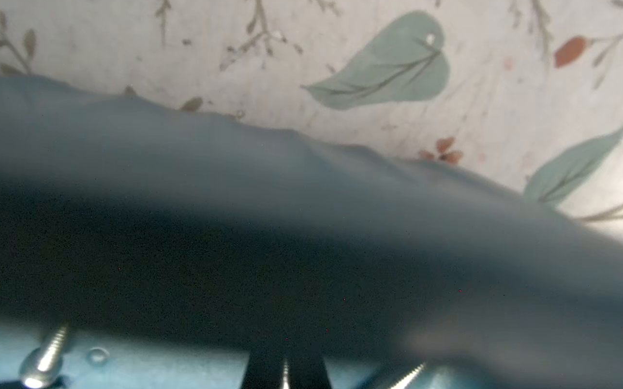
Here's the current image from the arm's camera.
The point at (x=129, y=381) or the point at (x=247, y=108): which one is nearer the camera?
The point at (x=247, y=108).
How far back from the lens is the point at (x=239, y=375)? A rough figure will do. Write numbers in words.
Ten centimetres.
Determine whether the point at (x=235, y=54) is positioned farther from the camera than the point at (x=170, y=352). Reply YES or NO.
NO.
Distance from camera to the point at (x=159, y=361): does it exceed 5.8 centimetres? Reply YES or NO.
YES.
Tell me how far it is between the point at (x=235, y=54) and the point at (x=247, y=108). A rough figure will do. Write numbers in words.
One centimetre.
